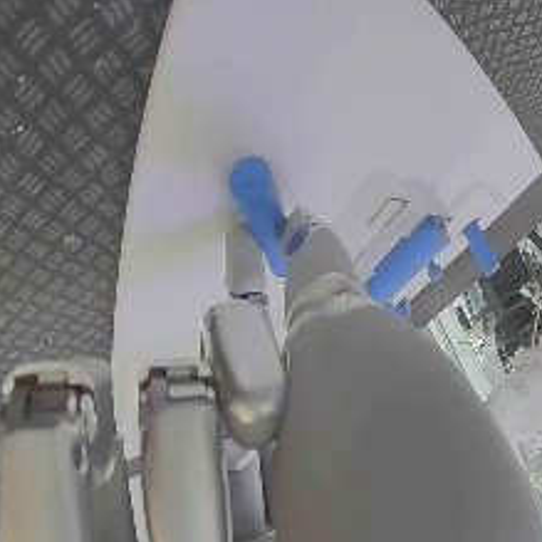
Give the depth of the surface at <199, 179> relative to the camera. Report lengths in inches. approx. 4.5 in
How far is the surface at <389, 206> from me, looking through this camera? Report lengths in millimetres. approx. 160 mm
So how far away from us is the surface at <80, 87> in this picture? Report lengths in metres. approx. 0.076 m
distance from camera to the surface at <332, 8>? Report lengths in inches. approx. 3.4 in
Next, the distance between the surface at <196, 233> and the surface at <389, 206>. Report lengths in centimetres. approx. 9.4 cm
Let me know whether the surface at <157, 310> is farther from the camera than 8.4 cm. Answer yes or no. yes
